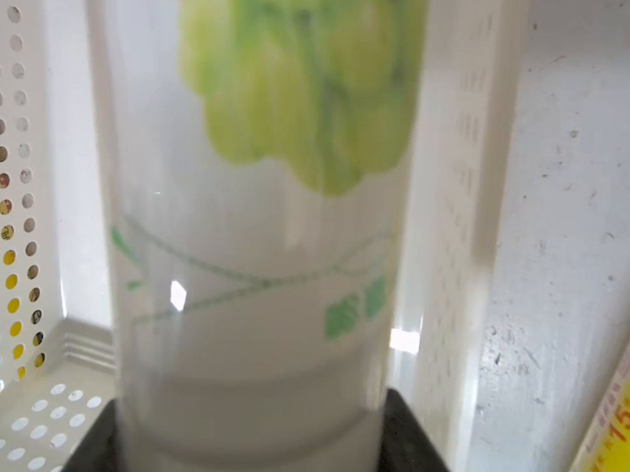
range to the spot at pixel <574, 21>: 18.9cm
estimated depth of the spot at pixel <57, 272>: 26.2cm
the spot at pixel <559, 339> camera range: 22.6cm
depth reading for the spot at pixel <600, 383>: 22.8cm
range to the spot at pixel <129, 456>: 8.1cm
